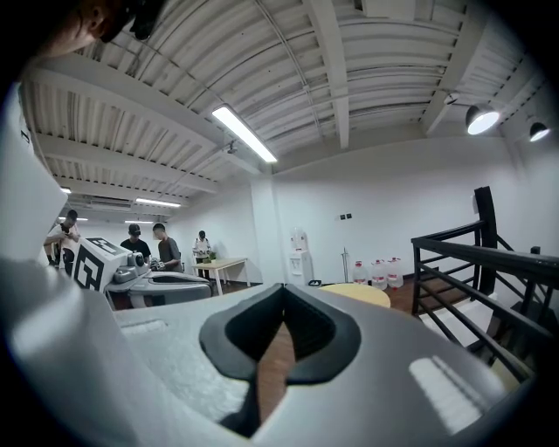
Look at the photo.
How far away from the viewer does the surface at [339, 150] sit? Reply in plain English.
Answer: The surface at [339, 150] is at a depth of 221.7 centimetres.
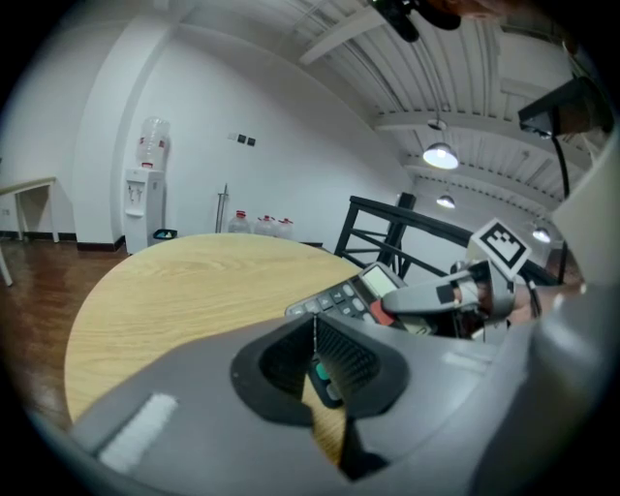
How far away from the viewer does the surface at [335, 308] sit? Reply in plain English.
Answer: The surface at [335, 308] is at a depth of 17.2 centimetres.
